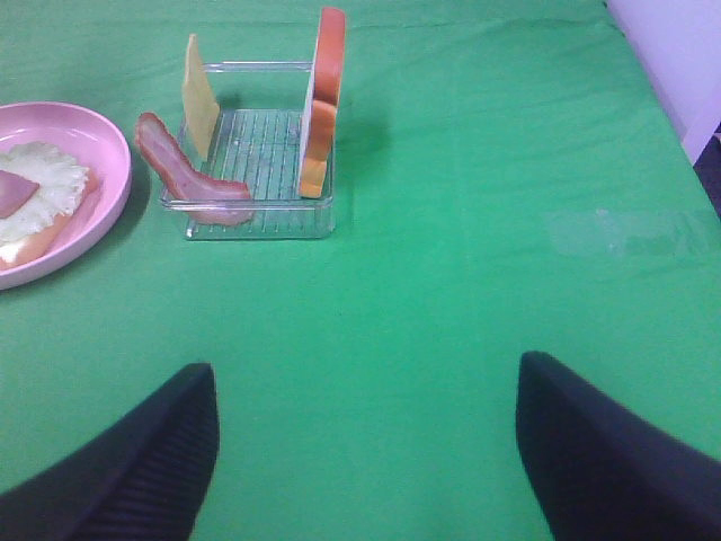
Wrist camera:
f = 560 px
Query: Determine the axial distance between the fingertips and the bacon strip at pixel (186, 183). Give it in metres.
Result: around 0.338 metres
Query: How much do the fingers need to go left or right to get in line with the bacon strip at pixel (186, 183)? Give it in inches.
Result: left: 5.1 inches
